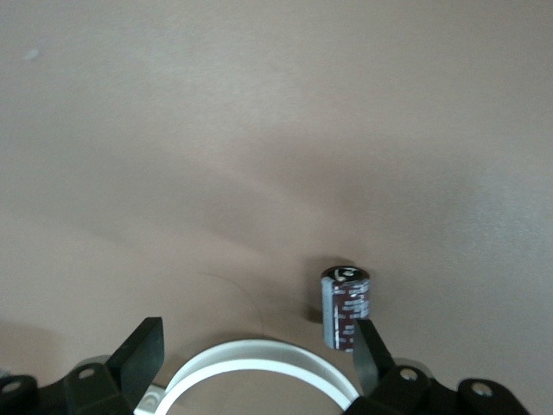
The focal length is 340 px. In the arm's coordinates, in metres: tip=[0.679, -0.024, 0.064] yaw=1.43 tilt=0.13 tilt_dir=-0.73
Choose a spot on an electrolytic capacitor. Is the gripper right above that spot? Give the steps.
Electrolytic capacitor: at (346, 284)
Where the gripper would land: (271, 281)
Offset right in the image ≈ 0.047 m
Offset up in the image ≈ 0.009 m
Image right, in the arm's axes = (cos(yaw), sin(yaw)) = (cos(1.43), sin(1.43)) = (0.140, 0.990)
Image up, in the arm's axes = (-sin(yaw), cos(yaw)) = (-0.990, 0.140)
Move = offset right · image right + offset up · image up = 0.047 · (0.140, 0.990) + 0.009 · (-0.990, 0.140) = (-0.002, 0.048) m
New position = tip + move = (0.679, -0.024) + (-0.002, 0.048) = (0.677, 0.024) m
Length of the move = √((-0.002)² + 0.048²) = 0.048 m
Lined up (within 0.02 m)? 0.048 ≥ 0.02, so no
